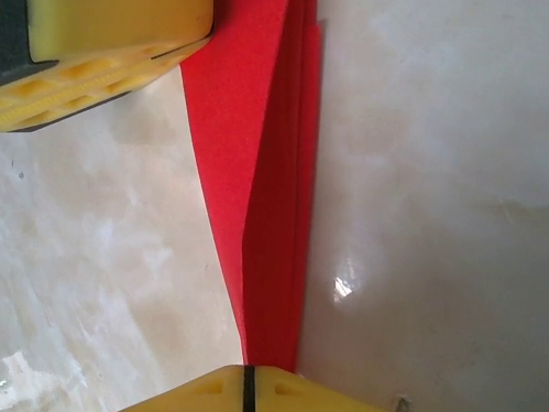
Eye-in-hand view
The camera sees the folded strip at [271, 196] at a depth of nine centimetres.
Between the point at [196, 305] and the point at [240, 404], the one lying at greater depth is the point at [196, 305].
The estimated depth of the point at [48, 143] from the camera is seventeen centimetres.
